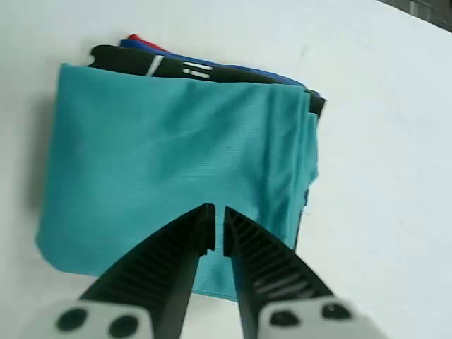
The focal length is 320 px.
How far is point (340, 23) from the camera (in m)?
0.32
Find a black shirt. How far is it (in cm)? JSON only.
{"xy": [120, 60], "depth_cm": 21.6}
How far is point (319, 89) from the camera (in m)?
0.31
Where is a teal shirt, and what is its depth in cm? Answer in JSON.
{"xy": [169, 155], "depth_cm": 19.9}
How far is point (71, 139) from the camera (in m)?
0.19
